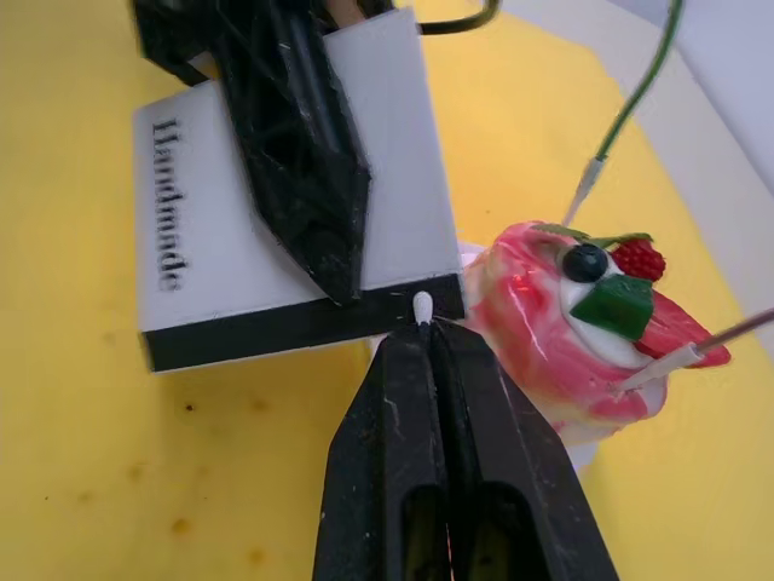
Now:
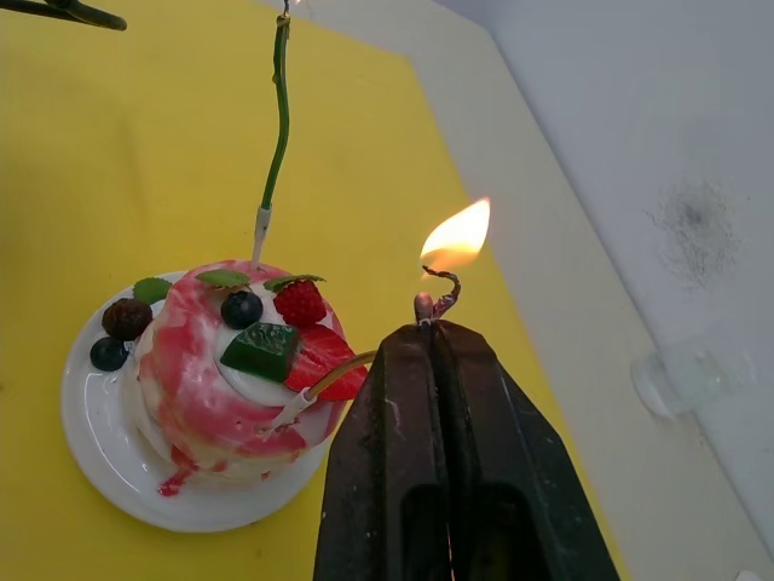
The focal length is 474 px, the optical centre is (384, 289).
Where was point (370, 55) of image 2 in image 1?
[570, 54]
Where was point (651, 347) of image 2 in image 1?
out of view
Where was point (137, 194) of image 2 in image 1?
hidden
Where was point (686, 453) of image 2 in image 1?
out of view
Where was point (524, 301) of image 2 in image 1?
[745, 314]
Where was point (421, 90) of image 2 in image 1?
[618, 89]
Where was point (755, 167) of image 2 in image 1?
out of view
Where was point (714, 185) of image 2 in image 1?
out of view
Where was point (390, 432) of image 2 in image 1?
on the gripper
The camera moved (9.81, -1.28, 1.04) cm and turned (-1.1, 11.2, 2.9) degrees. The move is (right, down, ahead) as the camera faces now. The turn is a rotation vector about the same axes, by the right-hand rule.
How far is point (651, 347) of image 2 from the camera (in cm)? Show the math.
In image 1: out of view, so can't triangulate
Estimated depth ≈ 56.9 cm
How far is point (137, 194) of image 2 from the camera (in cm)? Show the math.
In image 1: hidden, so can't triangulate
Estimated depth ≈ 25.8 cm
